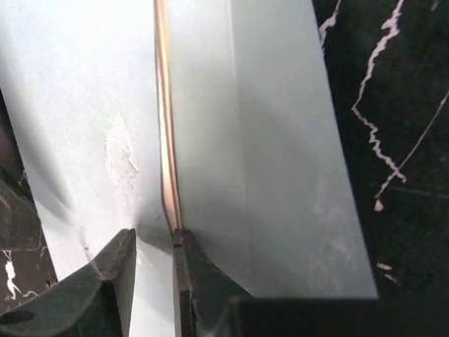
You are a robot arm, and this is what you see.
fingertips to the envelope @ column 61, row 95 under 1.5 inches? nope
the letter @ column 161, row 95 less than 1 inch from the end effector fingertips nope
